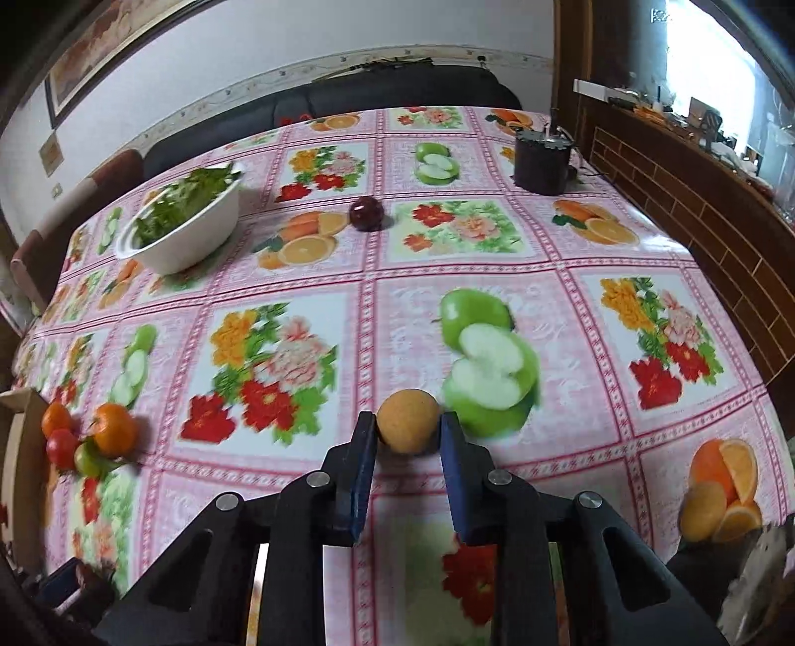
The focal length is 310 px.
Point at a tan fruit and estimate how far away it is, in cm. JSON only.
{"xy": [408, 420], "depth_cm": 11.0}
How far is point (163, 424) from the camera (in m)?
0.135
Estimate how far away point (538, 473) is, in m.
0.112
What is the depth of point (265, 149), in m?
0.300
